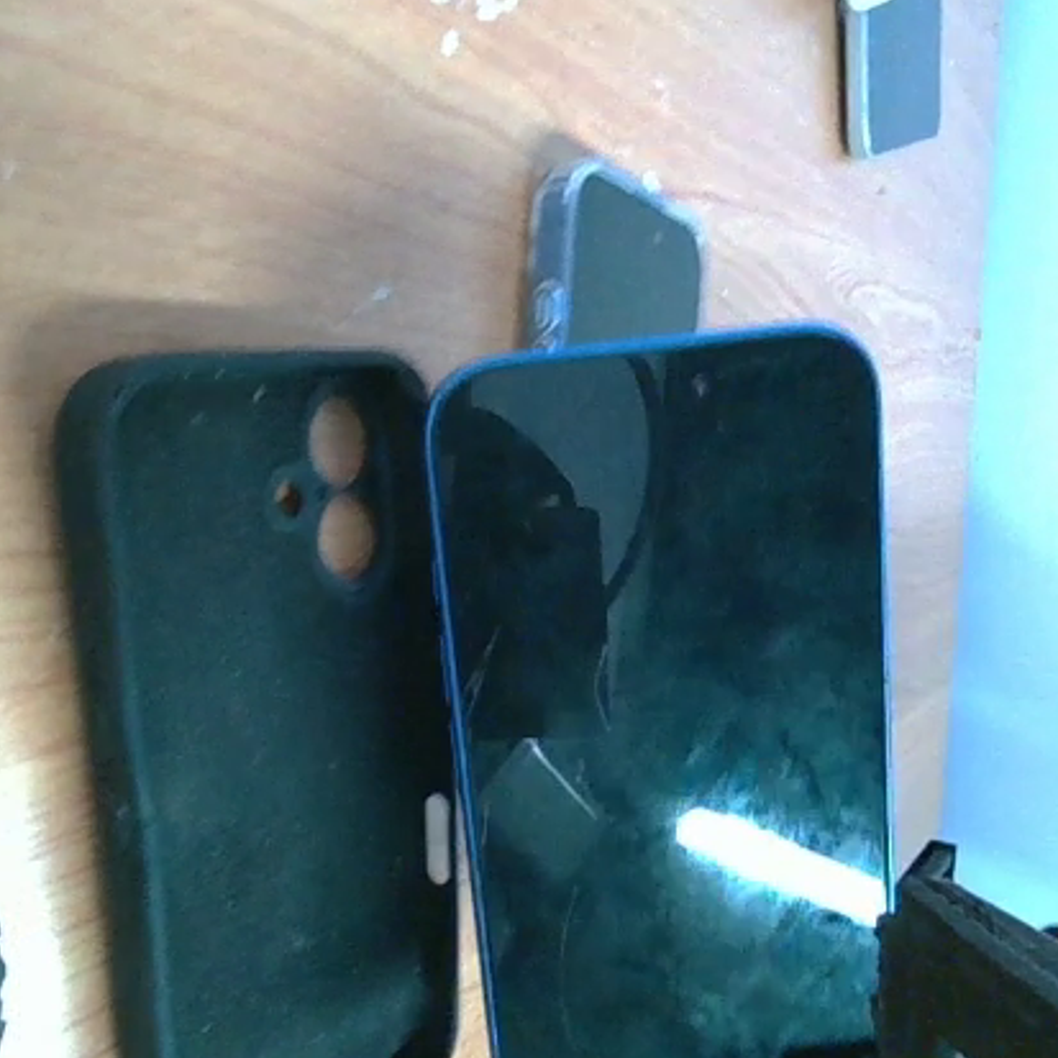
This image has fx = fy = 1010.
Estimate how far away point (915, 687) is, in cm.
59.7
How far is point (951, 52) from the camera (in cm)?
53.7
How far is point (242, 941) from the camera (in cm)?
16.8
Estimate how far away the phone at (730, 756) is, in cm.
16.5
